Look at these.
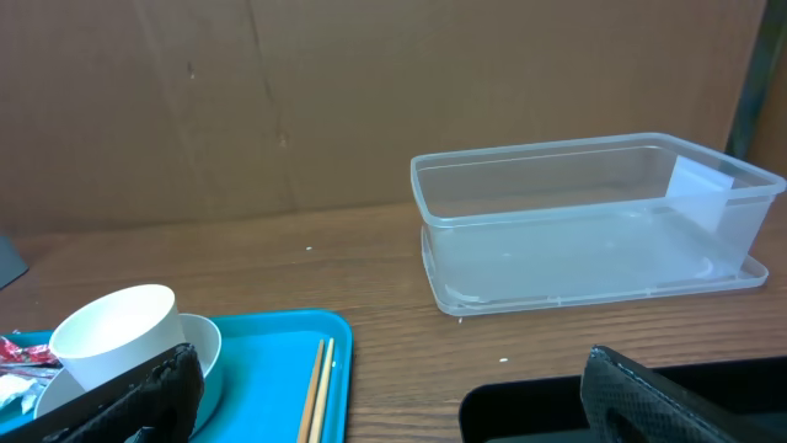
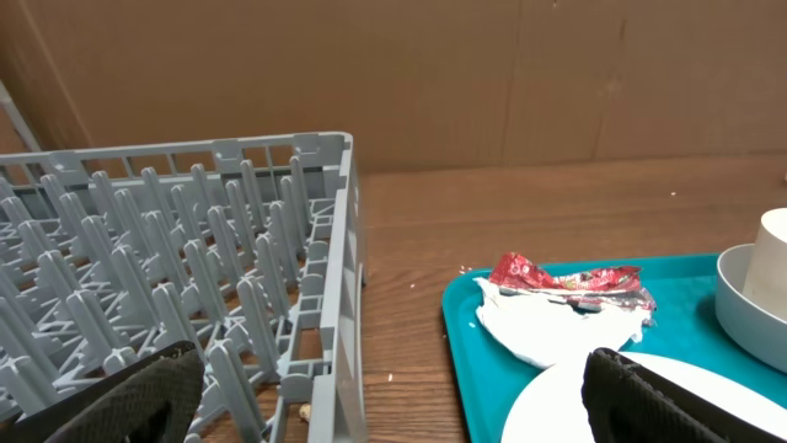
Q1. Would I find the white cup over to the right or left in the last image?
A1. Right

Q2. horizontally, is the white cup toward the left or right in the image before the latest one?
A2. Left

